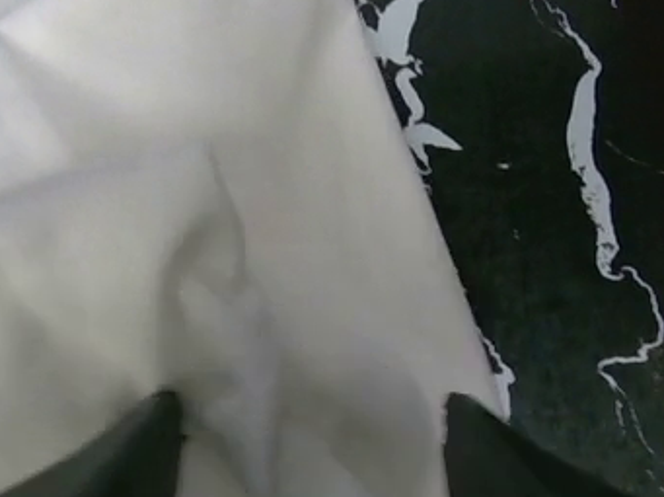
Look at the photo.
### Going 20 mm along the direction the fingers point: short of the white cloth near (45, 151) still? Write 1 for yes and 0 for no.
1

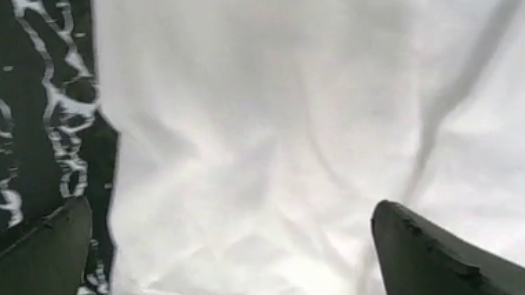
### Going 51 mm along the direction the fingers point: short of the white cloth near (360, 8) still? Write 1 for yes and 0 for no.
1

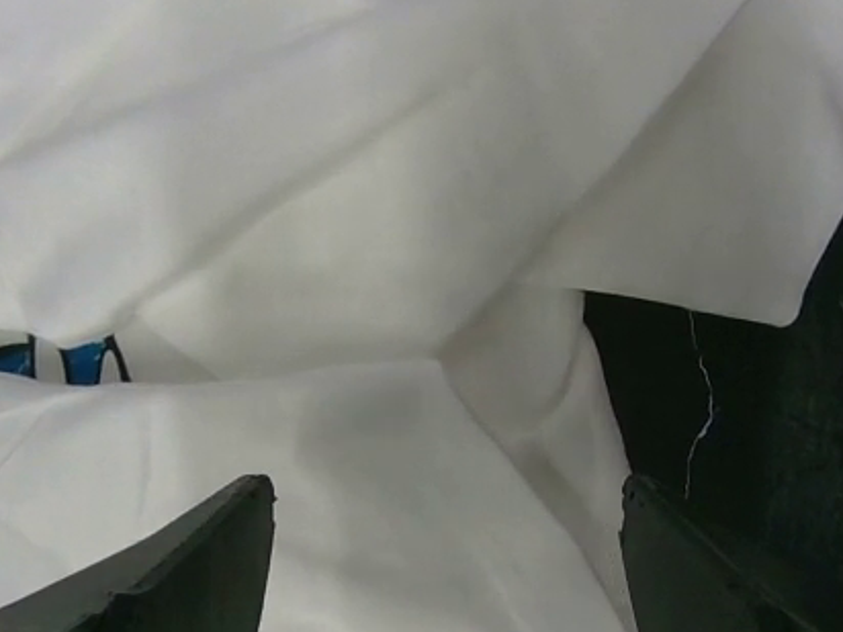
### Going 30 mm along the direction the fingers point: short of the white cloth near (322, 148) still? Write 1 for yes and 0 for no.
1

